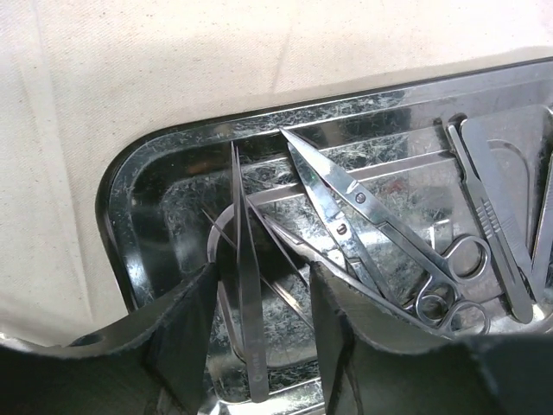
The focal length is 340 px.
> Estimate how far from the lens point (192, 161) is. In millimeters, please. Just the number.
136
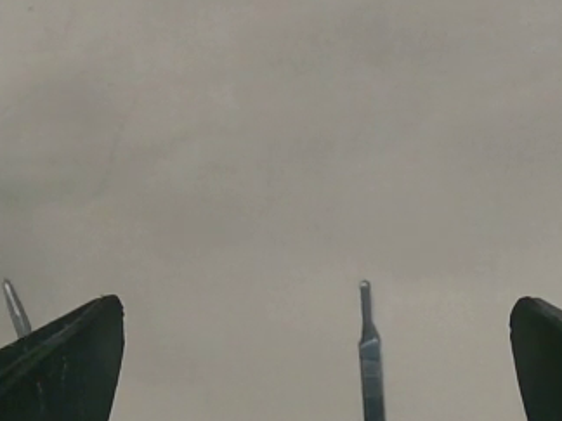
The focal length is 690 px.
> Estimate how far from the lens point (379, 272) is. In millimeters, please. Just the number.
292
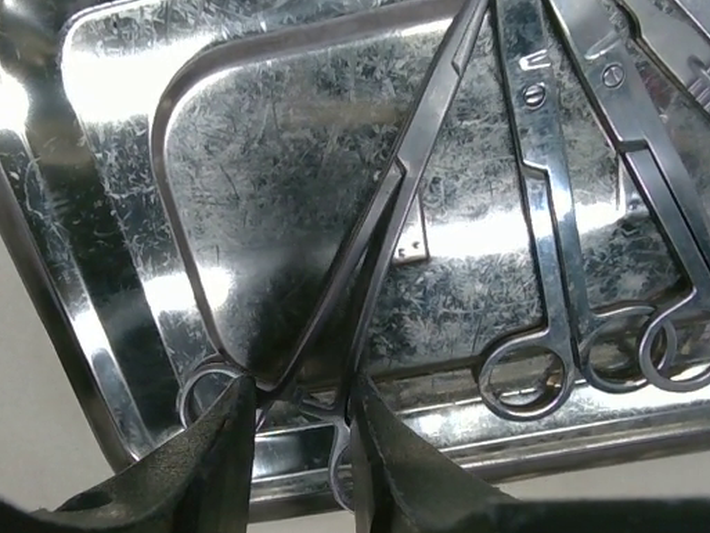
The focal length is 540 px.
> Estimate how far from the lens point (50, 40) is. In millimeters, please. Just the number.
119
